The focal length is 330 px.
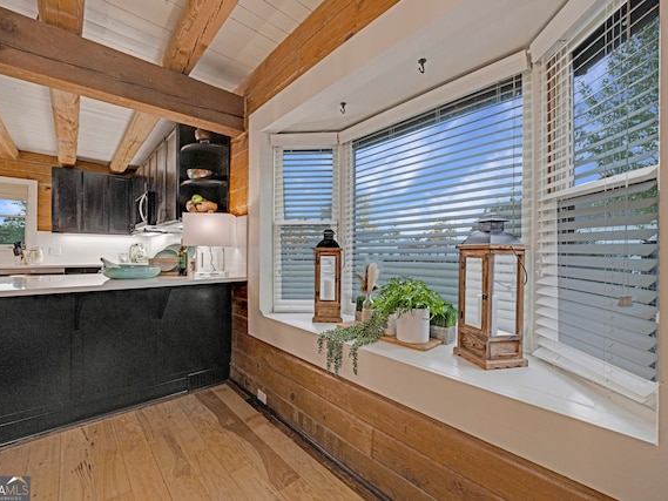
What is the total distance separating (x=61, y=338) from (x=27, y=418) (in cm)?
48

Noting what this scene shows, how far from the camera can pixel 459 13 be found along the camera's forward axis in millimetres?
1229

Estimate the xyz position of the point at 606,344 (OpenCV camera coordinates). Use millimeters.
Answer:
(906, 312, 1095)

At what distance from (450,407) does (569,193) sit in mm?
932

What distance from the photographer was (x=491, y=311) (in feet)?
4.17

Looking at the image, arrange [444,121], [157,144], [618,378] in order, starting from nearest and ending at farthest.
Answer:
[618,378]
[444,121]
[157,144]

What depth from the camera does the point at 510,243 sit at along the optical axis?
4.18 feet

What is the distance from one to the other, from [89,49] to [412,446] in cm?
283

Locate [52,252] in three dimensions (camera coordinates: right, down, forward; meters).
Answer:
(-4.03, 0.03, 4.65)

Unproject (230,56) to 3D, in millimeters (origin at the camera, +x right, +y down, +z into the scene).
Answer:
(-744, -1396, 2349)

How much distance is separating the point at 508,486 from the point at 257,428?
4.97 ft

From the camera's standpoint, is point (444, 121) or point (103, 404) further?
point (103, 404)

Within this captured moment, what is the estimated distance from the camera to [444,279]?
183 centimetres

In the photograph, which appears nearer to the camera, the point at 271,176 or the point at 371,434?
the point at 371,434

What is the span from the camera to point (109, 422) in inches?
84.3

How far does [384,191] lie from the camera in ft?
7.15

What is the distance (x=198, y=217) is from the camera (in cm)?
264

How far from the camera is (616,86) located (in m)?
1.11

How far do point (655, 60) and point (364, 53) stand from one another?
42.0 inches

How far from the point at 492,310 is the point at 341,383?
896 millimetres

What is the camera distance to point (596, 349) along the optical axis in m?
1.13

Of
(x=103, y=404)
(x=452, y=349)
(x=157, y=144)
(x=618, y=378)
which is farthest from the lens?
(x=157, y=144)

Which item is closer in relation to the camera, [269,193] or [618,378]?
[618,378]
